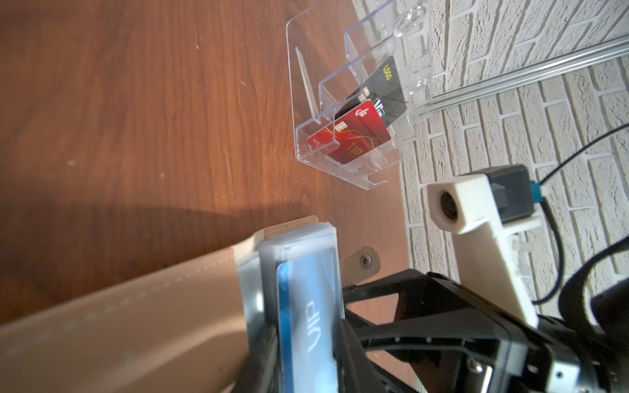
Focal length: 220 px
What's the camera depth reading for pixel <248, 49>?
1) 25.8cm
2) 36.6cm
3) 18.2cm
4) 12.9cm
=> 4)
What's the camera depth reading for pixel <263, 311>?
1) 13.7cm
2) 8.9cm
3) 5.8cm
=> 2)
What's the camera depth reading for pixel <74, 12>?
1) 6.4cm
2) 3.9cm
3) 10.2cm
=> 1)
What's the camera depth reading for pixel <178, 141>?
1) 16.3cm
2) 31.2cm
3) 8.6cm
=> 3)
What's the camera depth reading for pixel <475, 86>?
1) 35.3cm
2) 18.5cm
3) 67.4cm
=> 3)
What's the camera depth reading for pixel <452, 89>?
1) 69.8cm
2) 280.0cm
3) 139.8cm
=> 1)
